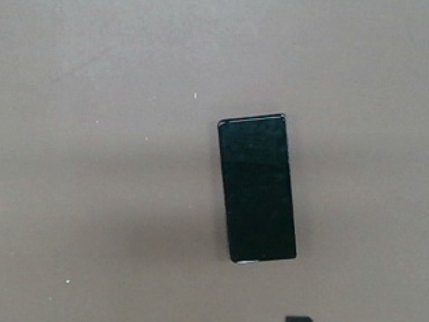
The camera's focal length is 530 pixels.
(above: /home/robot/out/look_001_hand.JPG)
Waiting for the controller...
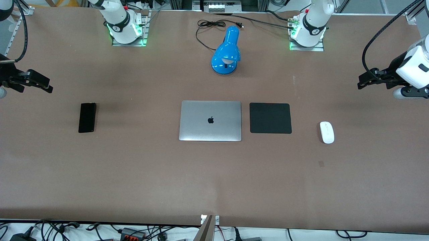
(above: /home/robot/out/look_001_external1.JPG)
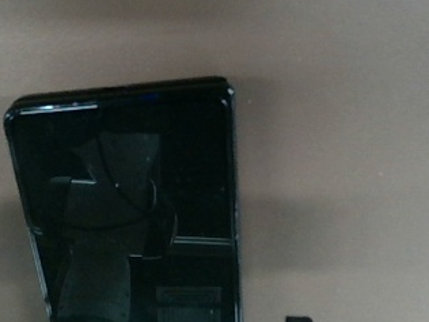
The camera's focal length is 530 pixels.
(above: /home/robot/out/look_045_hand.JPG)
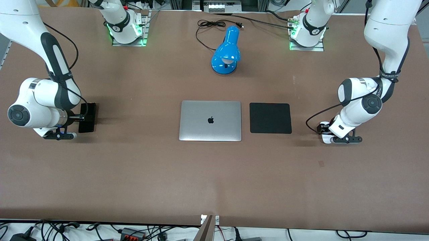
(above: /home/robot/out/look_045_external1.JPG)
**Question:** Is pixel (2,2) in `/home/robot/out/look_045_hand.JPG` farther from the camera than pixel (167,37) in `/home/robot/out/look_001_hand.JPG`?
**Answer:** No.

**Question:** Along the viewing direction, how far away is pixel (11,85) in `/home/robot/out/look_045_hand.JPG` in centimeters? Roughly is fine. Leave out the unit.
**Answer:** 16

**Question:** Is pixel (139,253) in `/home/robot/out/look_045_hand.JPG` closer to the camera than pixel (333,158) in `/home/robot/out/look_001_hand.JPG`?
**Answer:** Yes.

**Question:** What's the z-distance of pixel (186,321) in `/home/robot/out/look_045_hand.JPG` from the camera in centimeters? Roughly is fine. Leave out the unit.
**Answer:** 20

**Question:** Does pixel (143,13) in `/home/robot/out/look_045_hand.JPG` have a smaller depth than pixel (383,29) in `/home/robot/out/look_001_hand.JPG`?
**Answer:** Yes.

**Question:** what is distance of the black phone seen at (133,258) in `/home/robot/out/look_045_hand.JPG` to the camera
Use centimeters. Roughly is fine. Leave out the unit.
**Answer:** 18

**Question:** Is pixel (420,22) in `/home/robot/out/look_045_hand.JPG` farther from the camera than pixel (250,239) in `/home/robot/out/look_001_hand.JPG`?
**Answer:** No.

